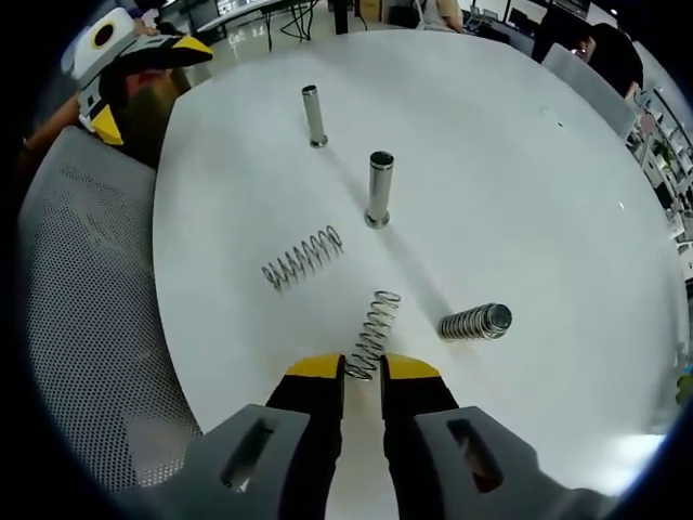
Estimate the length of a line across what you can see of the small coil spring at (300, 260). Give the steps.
Real span ≈ 5.4 cm
Edge pixels: (269, 281), (338, 236)
Span in the image = sqrt((338 - 269)^2 + (281 - 236)^2) = 82 px
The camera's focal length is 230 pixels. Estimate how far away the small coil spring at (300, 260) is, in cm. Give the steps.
Distance = focal length * real span / span in the image = 230 * 5.4 / 82 = 15.1 cm
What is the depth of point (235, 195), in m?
0.169
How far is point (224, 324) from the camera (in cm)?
13.0
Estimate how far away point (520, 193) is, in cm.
16.4
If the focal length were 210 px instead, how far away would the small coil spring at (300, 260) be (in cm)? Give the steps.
Distance = focal length * real span / span in the image = 210 * 5.4 / 82 = 13.8 cm
